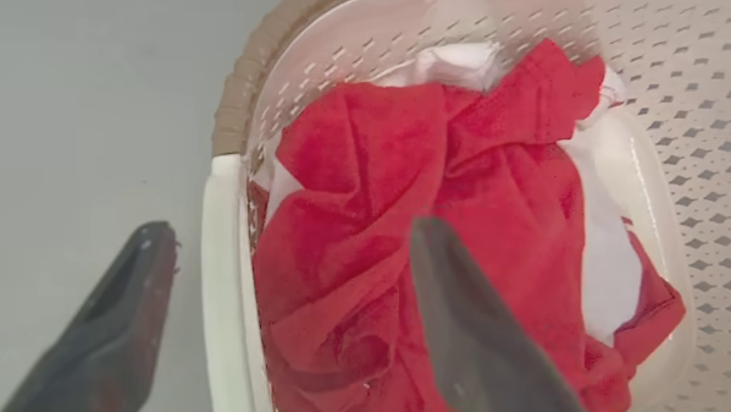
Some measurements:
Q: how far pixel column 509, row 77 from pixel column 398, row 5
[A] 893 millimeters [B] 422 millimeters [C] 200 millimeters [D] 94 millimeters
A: [D] 94 millimeters
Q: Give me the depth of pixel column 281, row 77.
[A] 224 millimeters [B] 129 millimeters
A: [A] 224 millimeters
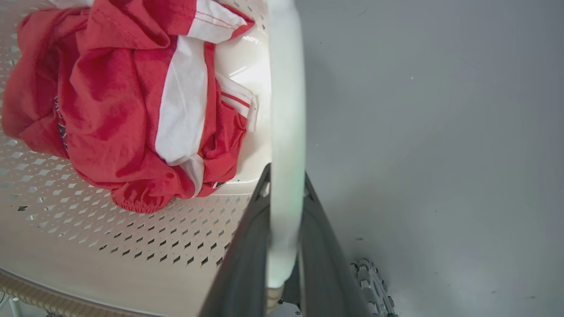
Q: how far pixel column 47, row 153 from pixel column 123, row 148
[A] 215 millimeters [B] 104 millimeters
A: [B] 104 millimeters
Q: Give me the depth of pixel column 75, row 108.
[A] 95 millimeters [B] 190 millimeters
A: [B] 190 millimeters
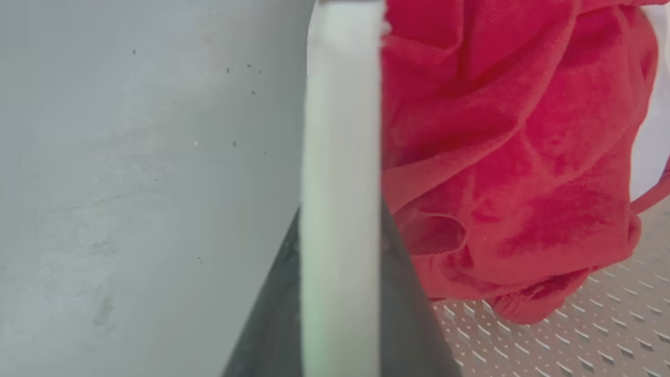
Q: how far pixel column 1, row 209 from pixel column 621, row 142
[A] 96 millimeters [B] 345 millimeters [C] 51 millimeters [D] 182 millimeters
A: [B] 345 millimeters
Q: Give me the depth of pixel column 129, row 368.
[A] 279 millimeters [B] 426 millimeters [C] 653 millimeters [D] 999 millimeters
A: [A] 279 millimeters
